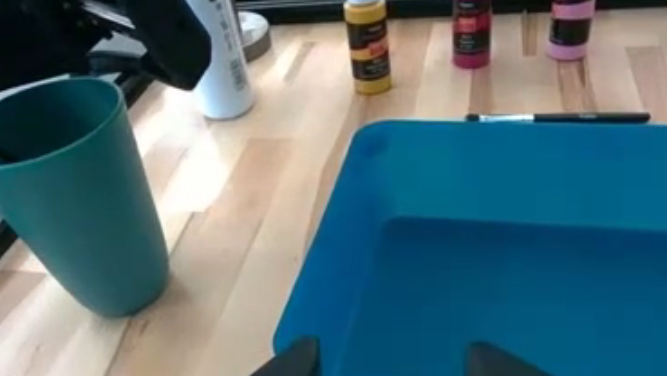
(1) Pushing the tall white bottle near (223, 91) over toward the dark teal cup: right or left, camera view?
A) left B) right
Solution: A
(2) If the tall white bottle near (223, 91) and the dark teal cup were packed into a tray keeping their left-to-right order from the photo, which end would the tall white bottle near (223, 91) go in, left or right?
A) right B) left
Solution: A
(3) Pulled directly away from the camera, would the dark teal cup lead the way ahead of the tall white bottle near (223, 91)?
A) no B) yes
Solution: A
